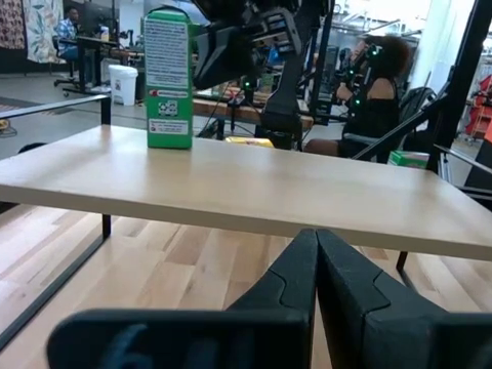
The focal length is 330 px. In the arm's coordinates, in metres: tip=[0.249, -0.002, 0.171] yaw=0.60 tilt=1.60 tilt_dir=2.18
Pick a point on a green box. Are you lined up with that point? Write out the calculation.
Green box: pixel (166, 27)
Going straight down, the gripper lands at: (298, 354)
Error right in the image: about -0.131 m
Error up in the image: about 0.224 m
Image right, in the arm's axes = (cos(yaw), sin(yaw)) = (cos(0.60), sin(0.60)) = (0.825, 0.565)
Image up, in the arm's axes = (-sin(yaw), cos(yaw)) = (-0.565, 0.825)
Move = error right * image right + error up * image up = -0.131 * (0.825, 0.565) + 0.224 * (-0.565, 0.825) = (-0.235, 0.111) m
Goal = tip + move = (0.249, -0.002) + (-0.235, 0.111) = (0.014, 0.109) m
Length of the move = sqrt((-0.235)^2 + 0.111^2) = 0.260 m
Lined up (within 0.02 m)? 0.260 >= 0.02, so no
